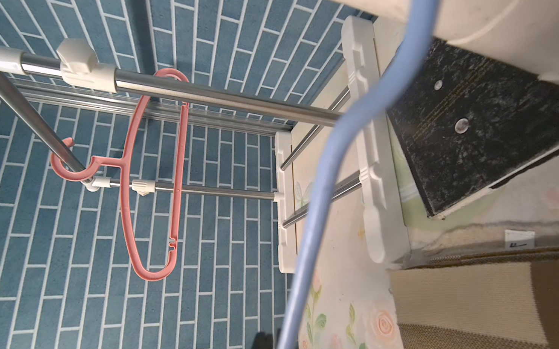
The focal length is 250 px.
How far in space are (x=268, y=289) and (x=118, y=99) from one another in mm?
621

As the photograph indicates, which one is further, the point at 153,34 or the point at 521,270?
the point at 153,34

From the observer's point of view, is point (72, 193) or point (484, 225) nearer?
point (484, 225)

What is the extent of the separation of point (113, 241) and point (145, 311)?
173 millimetres

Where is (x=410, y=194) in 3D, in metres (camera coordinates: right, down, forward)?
(0.176, 0.027, 0.351)

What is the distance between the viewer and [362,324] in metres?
0.41

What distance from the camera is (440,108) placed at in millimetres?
308

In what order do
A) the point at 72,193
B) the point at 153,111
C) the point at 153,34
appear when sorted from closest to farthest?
the point at 153,34 → the point at 72,193 → the point at 153,111

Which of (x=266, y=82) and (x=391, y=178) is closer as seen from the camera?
(x=391, y=178)

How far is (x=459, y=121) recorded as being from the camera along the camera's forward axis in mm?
284

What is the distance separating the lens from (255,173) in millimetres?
764

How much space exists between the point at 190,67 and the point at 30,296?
57.5 centimetres

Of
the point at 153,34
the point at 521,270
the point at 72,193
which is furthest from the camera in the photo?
the point at 72,193

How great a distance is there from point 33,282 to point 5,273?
55 mm

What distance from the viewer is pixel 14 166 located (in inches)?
21.66

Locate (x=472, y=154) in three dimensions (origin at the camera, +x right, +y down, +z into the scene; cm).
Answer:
(19.3, -1.7, 26.7)

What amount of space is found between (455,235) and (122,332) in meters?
0.66

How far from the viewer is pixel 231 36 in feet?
1.75

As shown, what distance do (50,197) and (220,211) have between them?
0.39m

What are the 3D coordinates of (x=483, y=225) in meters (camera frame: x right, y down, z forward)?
(0.207, 0.049, 0.265)

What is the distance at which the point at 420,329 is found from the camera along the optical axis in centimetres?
27.9

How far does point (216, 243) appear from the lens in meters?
0.67

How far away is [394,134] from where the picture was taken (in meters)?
0.39
